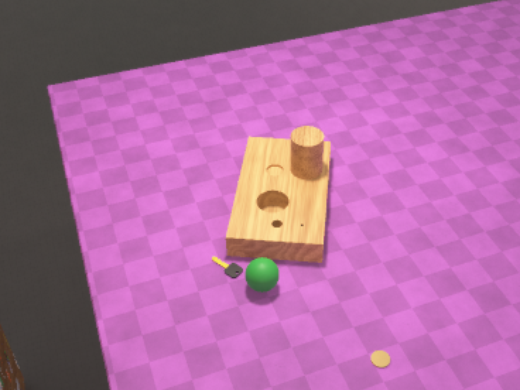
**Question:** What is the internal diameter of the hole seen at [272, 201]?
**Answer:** Roughly 4 cm.

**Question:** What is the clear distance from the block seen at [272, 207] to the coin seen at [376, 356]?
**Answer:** Roughly 15 cm.

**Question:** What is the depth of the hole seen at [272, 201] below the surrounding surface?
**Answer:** Roughly 3 cm.

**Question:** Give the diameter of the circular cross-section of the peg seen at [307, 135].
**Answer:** Roughly 5 cm.

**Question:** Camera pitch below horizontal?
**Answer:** Roughly 43 degrees.

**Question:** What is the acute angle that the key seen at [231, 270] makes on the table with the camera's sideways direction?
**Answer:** Roughly 40 degrees.

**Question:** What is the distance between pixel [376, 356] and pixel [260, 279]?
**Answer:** Roughly 16 cm.

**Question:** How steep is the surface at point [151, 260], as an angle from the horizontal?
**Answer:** Roughly 0 degrees.

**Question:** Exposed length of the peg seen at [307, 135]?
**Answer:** Roughly 6 cm.

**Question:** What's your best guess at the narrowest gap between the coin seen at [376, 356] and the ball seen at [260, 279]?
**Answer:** Roughly 14 cm.

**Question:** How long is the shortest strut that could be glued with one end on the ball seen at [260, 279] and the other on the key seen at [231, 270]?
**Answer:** Roughly 2 cm.

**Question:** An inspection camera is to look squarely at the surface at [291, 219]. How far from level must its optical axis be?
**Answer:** Roughly 90 degrees.

